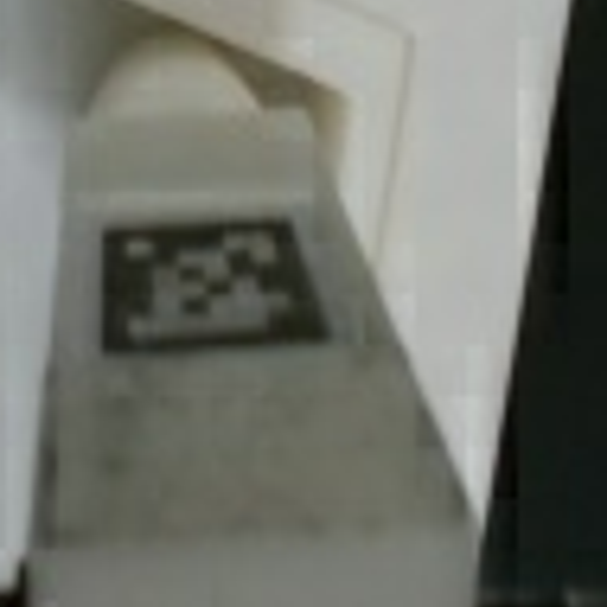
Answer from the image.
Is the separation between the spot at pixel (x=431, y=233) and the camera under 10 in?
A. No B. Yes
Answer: B
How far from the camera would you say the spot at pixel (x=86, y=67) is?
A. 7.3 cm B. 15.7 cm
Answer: B
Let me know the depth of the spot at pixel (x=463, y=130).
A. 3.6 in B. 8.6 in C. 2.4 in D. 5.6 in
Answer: D
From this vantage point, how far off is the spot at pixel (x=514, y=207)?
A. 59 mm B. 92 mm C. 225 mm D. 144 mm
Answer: D
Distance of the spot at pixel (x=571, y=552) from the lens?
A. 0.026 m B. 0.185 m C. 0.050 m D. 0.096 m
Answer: B
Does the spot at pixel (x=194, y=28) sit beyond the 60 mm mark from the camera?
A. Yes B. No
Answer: A
